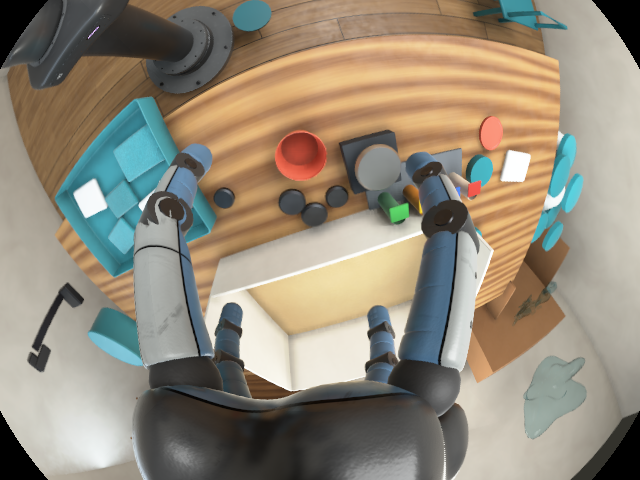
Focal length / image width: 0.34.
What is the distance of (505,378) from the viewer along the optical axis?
108.8 cm

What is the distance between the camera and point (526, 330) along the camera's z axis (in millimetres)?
915

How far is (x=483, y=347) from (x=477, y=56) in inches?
58.49

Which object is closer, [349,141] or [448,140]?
[349,141]

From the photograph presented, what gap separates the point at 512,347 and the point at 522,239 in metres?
0.792

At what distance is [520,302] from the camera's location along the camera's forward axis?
1071 mm

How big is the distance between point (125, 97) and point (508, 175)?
1.766 m

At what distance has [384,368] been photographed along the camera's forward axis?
10.8cm

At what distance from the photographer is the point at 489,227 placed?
60.8cm

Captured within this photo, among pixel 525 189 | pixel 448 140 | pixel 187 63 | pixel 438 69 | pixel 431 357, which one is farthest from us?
pixel 187 63

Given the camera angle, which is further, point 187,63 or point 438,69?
point 187,63

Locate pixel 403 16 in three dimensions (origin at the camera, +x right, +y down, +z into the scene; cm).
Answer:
(43.1, -115.3, 64.0)

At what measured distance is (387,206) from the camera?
1.436ft

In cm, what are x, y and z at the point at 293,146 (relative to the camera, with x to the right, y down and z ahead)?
(-5.1, -18.1, 39.5)

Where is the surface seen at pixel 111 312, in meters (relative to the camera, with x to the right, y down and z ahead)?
(-0.935, 0.325, 0.622)

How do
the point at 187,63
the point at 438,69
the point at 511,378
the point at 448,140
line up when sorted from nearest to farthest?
the point at 438,69
the point at 448,140
the point at 187,63
the point at 511,378

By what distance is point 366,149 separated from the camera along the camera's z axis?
360 mm

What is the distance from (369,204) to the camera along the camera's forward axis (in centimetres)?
49.1

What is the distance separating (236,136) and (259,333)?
20.89 inches

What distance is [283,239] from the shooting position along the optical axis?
0.517 meters

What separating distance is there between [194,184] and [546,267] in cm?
212.6

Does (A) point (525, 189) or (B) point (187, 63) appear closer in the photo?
(A) point (525, 189)

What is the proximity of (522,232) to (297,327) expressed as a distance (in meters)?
1.039
